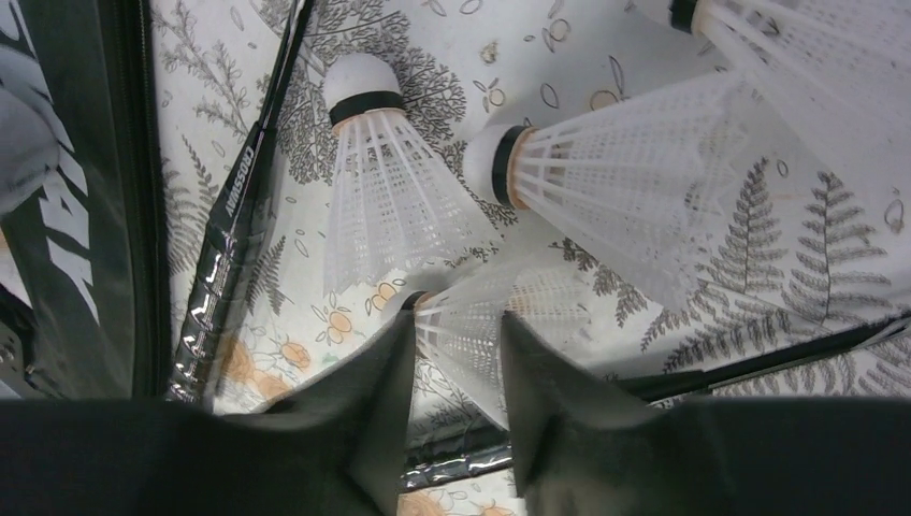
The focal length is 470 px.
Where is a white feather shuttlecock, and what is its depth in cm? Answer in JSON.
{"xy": [539, 292], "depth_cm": 18.1}
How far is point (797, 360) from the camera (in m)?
0.143
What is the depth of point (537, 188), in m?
0.131
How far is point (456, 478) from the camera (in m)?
0.209
